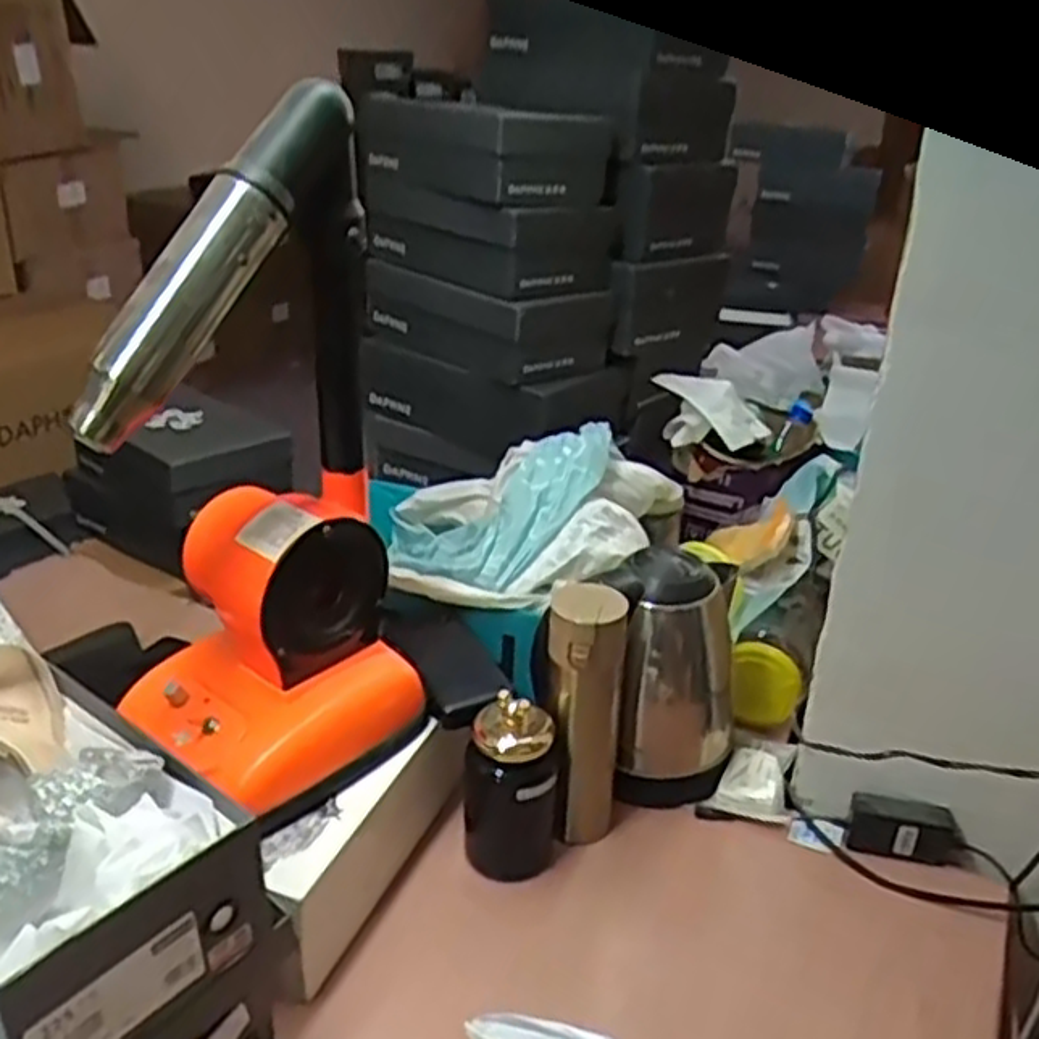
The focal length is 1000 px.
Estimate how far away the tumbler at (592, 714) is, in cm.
86.9
